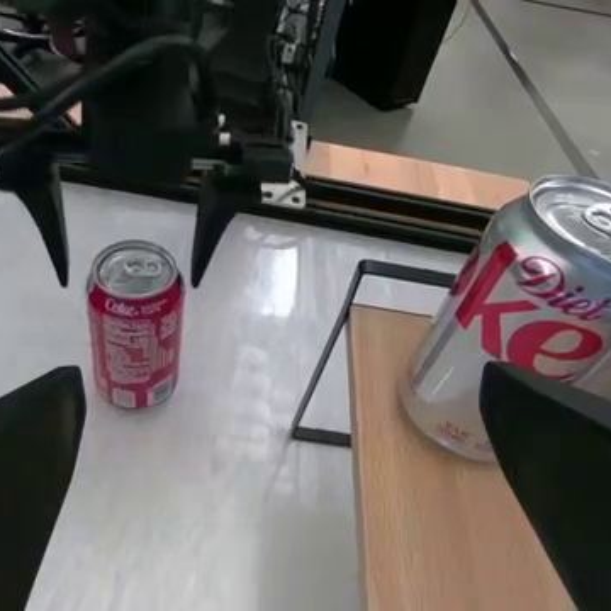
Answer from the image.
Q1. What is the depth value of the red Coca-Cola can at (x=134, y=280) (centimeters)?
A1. 34.8 centimeters

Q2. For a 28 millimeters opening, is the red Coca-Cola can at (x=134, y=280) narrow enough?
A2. no

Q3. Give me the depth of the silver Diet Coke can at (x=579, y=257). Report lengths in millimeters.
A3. 178 millimeters

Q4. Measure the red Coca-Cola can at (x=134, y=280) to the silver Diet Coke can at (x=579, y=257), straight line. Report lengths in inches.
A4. 9.6 inches

